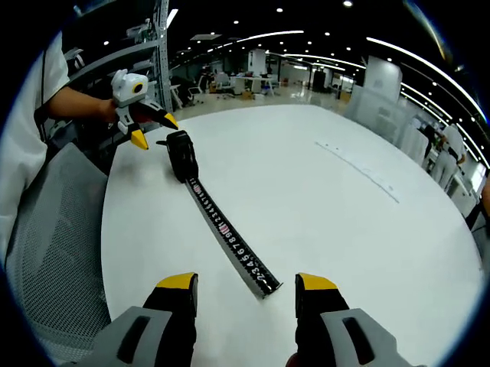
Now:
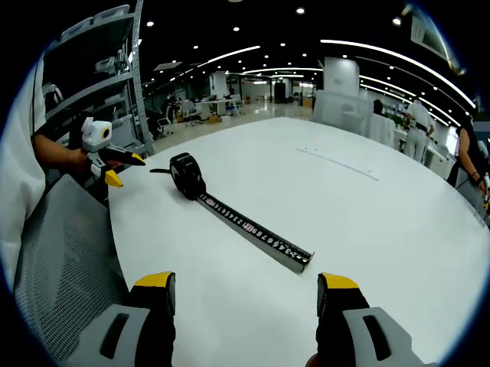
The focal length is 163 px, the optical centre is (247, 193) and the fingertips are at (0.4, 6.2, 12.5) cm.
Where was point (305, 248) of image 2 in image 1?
[274, 275]
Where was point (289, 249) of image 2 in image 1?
[258, 269]
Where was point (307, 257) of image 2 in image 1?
[274, 284]
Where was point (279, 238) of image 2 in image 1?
[250, 252]
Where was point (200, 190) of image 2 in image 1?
[192, 173]
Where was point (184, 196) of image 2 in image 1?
[175, 177]
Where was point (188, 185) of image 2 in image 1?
[179, 166]
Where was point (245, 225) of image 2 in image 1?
[221, 225]
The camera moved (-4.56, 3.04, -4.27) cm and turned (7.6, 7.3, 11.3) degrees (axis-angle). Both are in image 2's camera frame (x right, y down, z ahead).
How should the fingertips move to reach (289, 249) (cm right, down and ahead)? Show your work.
In image 1: (258, 269)
Lens distortion: small
With the camera's turn undone = (258, 269) rotated by (-7.6, -7.3, -11.3) degrees = (255, 295)
Shift in y = 295 − 249 = 46 px
Pixels from centre = 295 − 193 = 102 px
Depth = (focal length × move down − pixels from centre × move ahead) ÷ shift = (163 × 3.04 − 102 × (-4.27)) ÷ 46 = (495.52 − (-435.54)) ÷ 46 = 931.06 ÷ 46 = 20.2 cm
Right of the camera ≈ 5.6 cm
Down from the camera ≈ 7.5 cm
Offset = (right, down, depth) − fingertips = (5.6, 7.5, 20.2) − (0.4, 6.2, 12.5) = (5.2, 1.3, 7.7) cm
Would the fingertips close on that exact spot? no
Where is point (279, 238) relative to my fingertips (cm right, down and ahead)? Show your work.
In image 1: (250, 252)
Lens distortion: small
With the camera's turn undone = (250, 252) rotated by (-7.6, -7.3, -11.3) degrees = (243, 278)
Shift in y = 278 − 238 = 40 px
Pixels from centre = 278 − 193 = 85 px
Depth = (focal length × move down − pixels from centre × move ahead) ÷ shift = (163 × 3.04 − 85 × (-4.27)) ÷ 40 = (495.52 − (-362.95)) ÷ 40 = 858.47 ÷ 40 = 21.5 cm
Right of the camera ≈ 4.3 cm
Down from the camera ≈ 6.3 cm
Offset = (right, down, depth) − fingertips = (4.3, 6.3, 21.5) − (0.4, 6.2, 12.5) = (3.9, 0.1, 9.0) cm
Would the fingertips close on that exact spot? no
